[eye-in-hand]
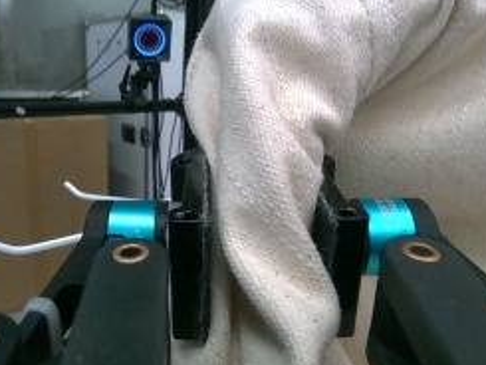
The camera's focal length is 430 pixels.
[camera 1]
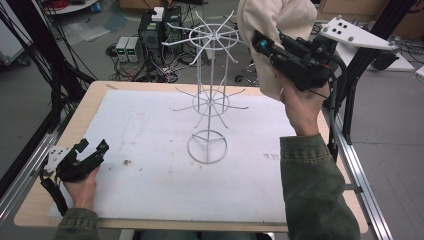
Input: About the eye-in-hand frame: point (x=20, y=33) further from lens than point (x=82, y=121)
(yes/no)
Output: yes
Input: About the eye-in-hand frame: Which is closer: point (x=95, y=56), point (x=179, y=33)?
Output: point (x=179, y=33)
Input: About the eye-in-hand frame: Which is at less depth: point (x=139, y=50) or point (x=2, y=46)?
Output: point (x=139, y=50)
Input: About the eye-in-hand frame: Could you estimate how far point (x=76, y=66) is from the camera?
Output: 8.8ft
